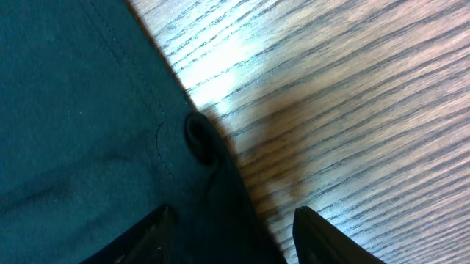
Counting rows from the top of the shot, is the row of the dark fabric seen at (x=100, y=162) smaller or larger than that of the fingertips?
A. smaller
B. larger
A
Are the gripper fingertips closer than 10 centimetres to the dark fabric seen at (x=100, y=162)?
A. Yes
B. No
A
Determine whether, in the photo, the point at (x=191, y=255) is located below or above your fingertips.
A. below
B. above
A
